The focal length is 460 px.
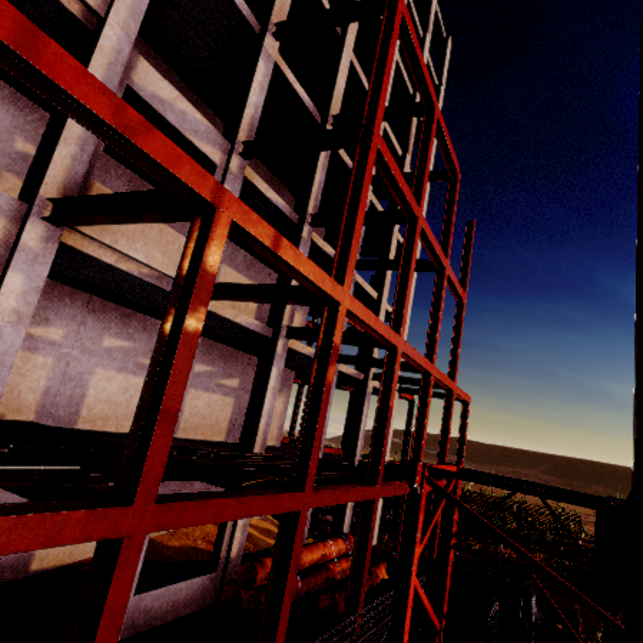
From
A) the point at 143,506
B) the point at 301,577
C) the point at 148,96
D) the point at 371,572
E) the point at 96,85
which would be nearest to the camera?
the point at 96,85

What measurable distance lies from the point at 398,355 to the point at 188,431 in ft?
29.0

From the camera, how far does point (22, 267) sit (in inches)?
303

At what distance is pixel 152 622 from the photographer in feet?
36.3

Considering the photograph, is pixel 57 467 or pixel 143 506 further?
pixel 57 467

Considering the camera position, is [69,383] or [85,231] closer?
[85,231]

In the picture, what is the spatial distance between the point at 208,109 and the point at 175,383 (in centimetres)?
1427

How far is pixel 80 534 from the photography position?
4.69 m

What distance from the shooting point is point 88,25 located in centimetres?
859

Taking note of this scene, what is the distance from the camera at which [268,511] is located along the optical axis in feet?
25.0

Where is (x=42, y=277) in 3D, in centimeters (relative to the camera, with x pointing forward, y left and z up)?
(799, 476, 78)

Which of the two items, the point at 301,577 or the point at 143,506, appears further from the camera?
the point at 301,577

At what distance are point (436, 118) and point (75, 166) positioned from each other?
11.0 meters

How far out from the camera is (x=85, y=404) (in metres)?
13.5

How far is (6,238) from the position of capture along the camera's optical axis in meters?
7.59

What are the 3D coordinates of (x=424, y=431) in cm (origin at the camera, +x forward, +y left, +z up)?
(1581, -359, -376)

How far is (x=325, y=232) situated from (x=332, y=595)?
1780 centimetres

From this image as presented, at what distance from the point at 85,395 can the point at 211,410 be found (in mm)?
5513

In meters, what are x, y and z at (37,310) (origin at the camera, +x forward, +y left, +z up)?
(12.10, 7.30, 0.32)

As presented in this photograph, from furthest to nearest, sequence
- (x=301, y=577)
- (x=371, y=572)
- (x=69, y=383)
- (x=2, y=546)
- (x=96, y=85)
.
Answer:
(x=371, y=572) → (x=301, y=577) → (x=69, y=383) → (x=96, y=85) → (x=2, y=546)

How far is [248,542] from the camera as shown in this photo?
18837 millimetres

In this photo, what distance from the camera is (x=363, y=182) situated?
10.00 metres

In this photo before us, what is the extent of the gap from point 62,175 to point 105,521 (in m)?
6.11
